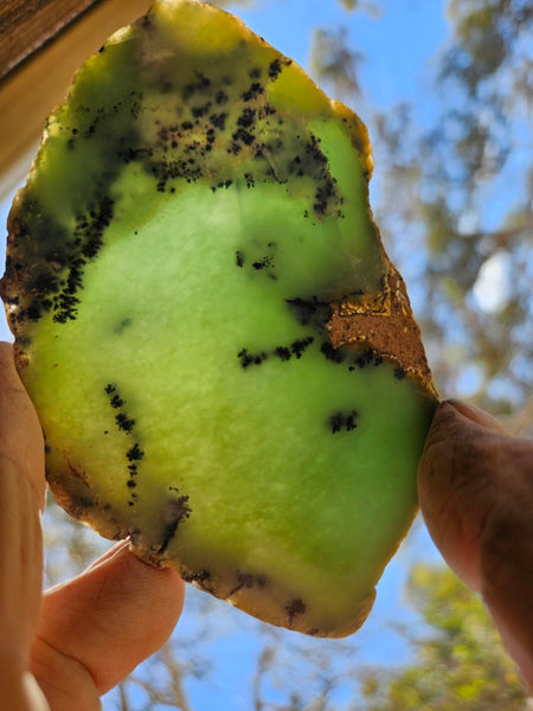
The estimated distance from the spot at column 345, row 338 to the black dendritic inclusion seen at column 128, row 430 is 1.5 in.
Along the camera's viewing axis, the black dendritic inclusion seen at column 128, row 430 is 6.9 in out.
The distance of the spot at column 101, row 433 from the spot at column 109, row 377 is about 0.4 in.
The distance between the lens and the spot at column 259, row 399 is 6.9 in.
The estimated depth of the spot at column 109, row 377 from the camera is 6.8 in.
The camera sees the spot at column 345, row 338 at a depth of 6.9 in.
